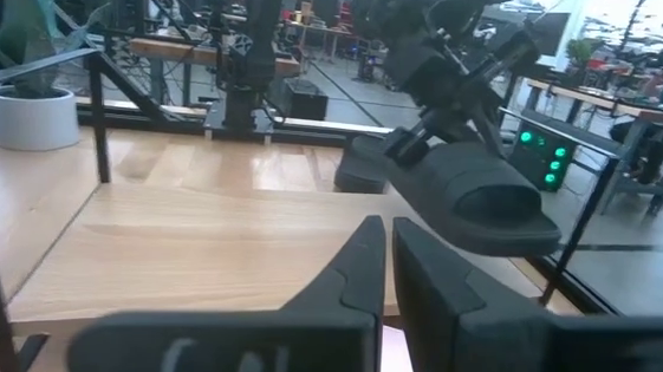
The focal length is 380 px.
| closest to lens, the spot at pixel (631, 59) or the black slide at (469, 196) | The black slide at (469, 196) |
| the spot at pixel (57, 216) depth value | 41 centimetres |
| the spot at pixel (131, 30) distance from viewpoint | 189 centimetres |
